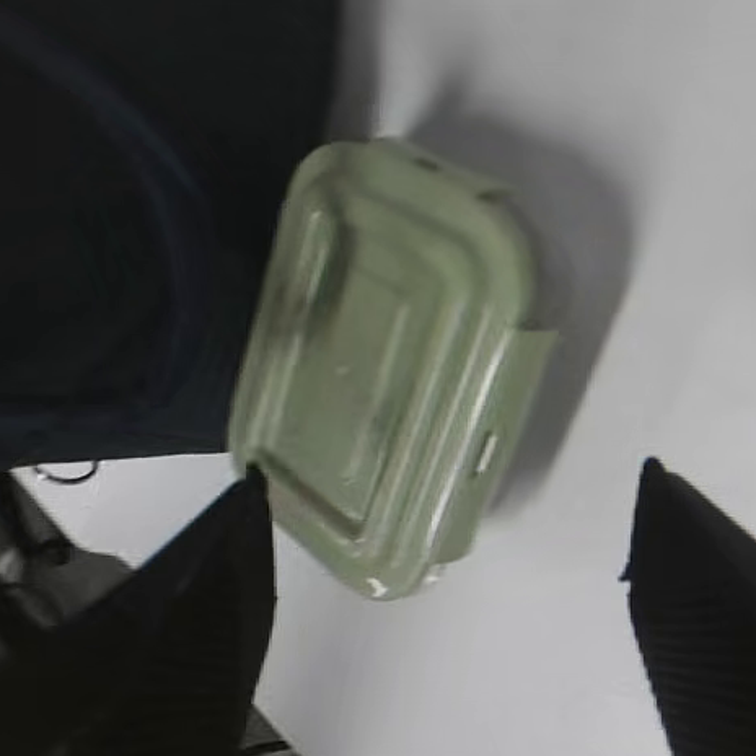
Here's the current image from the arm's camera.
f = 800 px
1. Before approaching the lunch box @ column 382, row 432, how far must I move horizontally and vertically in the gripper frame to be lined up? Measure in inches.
left: 0.8 in / down: 2.1 in
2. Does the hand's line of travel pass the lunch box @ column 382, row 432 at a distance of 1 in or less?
no
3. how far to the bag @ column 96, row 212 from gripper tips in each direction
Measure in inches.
left: 4.1 in / up: 0.5 in / forward: 5.6 in
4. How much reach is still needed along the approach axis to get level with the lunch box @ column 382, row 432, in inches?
4.8 in
